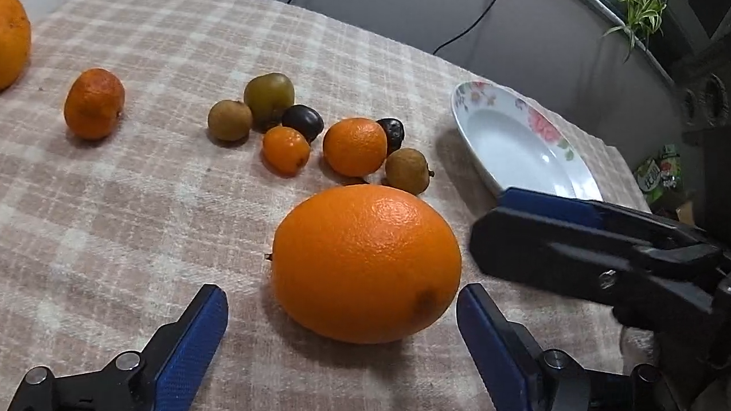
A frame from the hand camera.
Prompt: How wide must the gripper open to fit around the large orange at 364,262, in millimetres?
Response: 68

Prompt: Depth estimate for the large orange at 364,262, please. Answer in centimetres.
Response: 11

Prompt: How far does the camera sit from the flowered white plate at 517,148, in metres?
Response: 0.31

